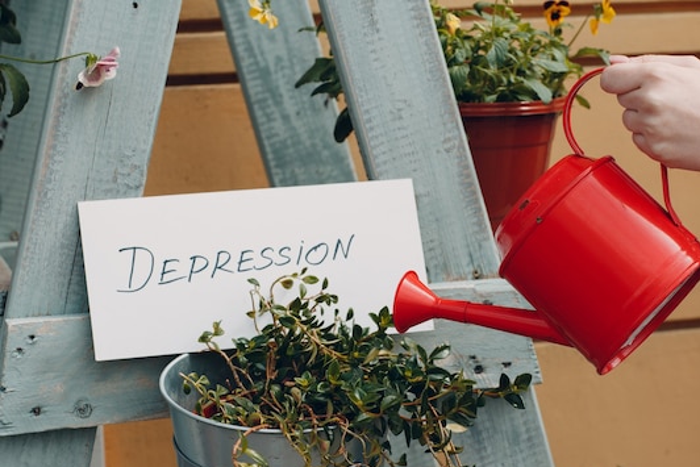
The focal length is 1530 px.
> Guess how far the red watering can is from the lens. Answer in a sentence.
The camera is 1.27 metres from the red watering can.
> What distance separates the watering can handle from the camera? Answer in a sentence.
Its depth is about 1.30 metres.
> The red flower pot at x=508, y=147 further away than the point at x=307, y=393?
Yes.
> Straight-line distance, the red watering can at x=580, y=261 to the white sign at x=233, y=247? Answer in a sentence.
My estimate is 0.32 metres.
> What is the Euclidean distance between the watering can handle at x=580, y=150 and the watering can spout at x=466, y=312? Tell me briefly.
Around 0.17 metres, point to point.
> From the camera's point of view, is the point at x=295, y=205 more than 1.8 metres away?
No.
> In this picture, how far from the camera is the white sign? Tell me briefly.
1.38 metres.
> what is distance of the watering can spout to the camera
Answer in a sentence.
It's roughly 1.34 metres from the lens.
